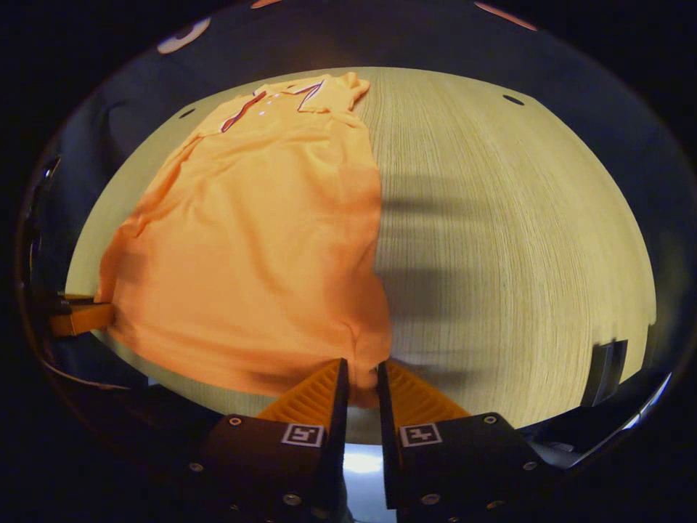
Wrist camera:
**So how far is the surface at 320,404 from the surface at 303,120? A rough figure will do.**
The direct distance between the surface at 320,404 and the surface at 303,120 works out to 313 mm.

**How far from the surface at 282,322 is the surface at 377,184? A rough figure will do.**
The distance from the surface at 377,184 to the surface at 282,322 is 138 mm.

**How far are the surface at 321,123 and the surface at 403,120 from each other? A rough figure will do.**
A straight line from the surface at 321,123 to the surface at 403,120 would be 97 mm long.

